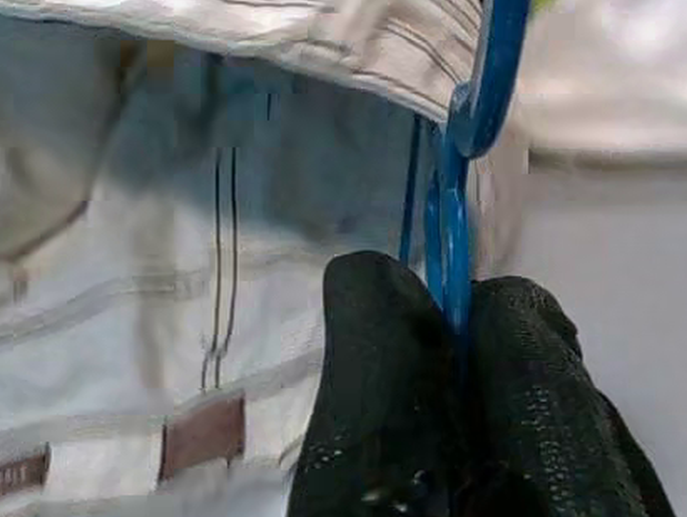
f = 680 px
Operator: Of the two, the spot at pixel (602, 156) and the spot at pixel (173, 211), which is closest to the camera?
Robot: The spot at pixel (602, 156)
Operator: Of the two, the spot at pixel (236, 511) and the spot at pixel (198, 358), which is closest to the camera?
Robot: The spot at pixel (236, 511)
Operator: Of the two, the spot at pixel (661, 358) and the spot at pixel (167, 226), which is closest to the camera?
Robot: The spot at pixel (661, 358)
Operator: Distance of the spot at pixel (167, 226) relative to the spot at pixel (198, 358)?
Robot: Roughly 2.6 inches
